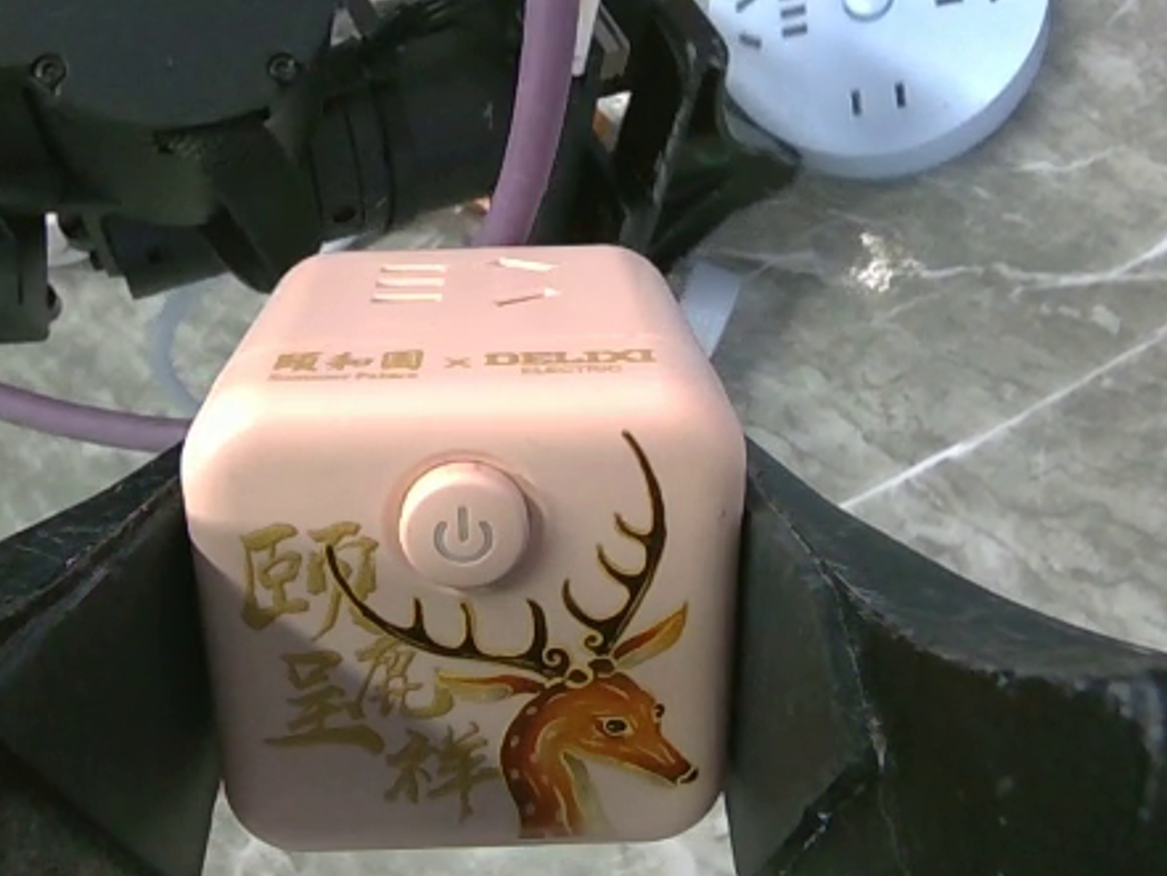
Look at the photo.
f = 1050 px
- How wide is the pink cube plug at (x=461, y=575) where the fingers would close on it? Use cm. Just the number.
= 5.2
